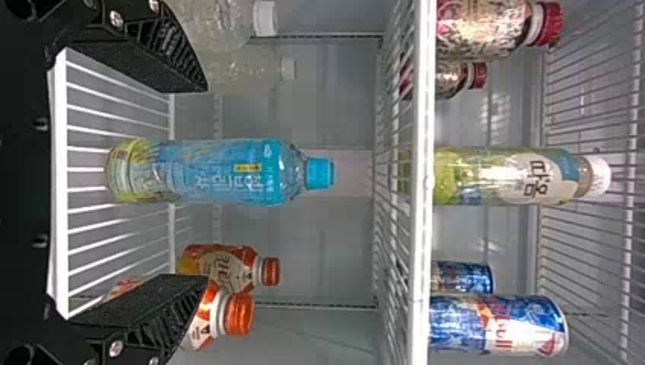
1. Which would more easily pass through a narrow gap, the blue cap at 318,178 or the blue-capped bottle at 238,171? Answer in JSON.
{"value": "the blue cap"}
2. Comparing the blue-capped bottle at 238,171 with the blue cap at 318,178, is it an error to call the blue-capped bottle at 238,171 the smaller one? Answer in JSON.
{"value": "yes"}
